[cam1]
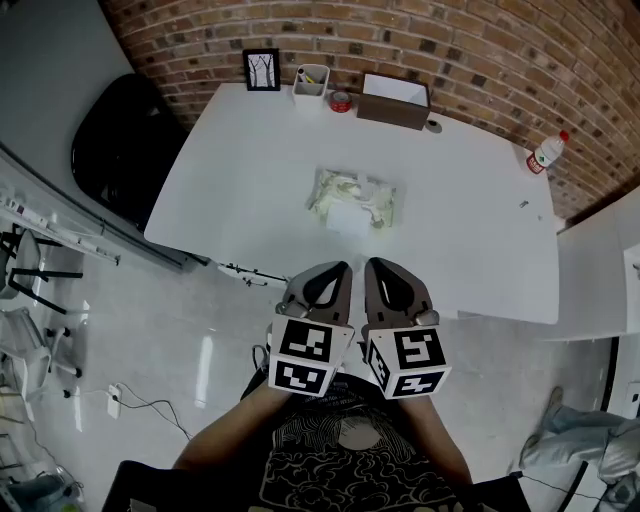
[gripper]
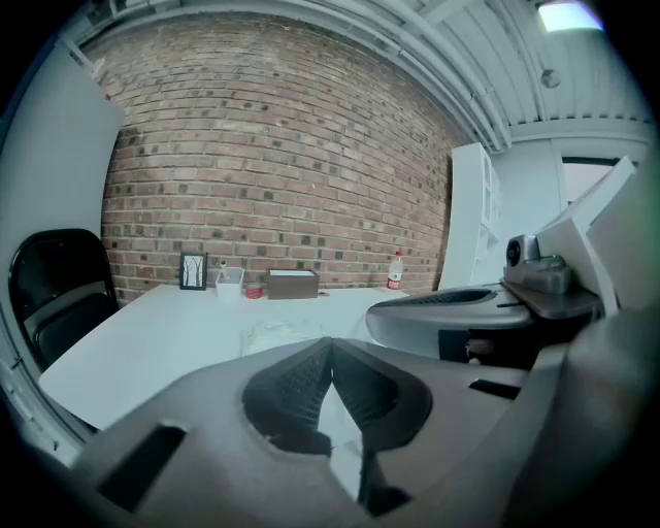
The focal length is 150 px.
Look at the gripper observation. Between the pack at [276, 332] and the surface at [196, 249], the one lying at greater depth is the surface at [196, 249].
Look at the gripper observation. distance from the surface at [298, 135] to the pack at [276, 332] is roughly 76.8 centimeters
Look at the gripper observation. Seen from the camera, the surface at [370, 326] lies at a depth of 11.3 centimeters.
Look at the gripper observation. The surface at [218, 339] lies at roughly 29.6 centimeters from the camera.
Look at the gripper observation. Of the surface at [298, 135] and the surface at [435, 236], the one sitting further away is the surface at [435, 236].
